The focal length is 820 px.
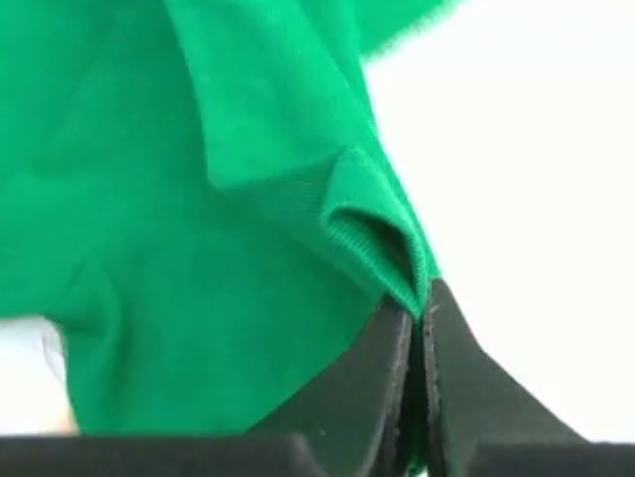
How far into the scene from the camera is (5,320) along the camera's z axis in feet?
0.850

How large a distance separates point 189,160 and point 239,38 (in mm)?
42

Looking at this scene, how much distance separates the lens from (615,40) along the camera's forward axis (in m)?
0.280

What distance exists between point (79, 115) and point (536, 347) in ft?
0.548

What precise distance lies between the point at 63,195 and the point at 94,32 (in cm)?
5.0

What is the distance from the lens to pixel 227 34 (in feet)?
0.731

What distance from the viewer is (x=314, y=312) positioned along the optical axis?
0.756 ft

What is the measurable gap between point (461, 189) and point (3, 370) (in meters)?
0.154

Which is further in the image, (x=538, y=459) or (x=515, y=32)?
(x=515, y=32)

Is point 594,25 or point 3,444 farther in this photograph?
point 594,25

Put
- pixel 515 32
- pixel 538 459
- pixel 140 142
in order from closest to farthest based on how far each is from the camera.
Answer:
pixel 538 459
pixel 140 142
pixel 515 32

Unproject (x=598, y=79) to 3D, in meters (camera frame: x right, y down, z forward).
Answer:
(0.100, -0.057, 0.280)

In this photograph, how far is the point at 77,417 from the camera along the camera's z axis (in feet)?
0.843

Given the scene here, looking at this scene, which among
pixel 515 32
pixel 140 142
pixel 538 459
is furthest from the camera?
pixel 515 32

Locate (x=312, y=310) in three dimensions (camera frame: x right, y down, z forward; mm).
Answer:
(-1, 20, 231)

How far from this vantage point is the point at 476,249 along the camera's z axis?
0.276 meters

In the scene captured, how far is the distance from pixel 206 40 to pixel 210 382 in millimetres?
97

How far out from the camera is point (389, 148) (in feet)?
0.890

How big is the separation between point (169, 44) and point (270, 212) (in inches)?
2.47

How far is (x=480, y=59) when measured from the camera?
0.274 metres

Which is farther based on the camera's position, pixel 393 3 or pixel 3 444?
pixel 393 3

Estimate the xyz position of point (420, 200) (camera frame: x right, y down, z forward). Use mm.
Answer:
(35, -13, 273)

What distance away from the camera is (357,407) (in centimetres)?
9.0
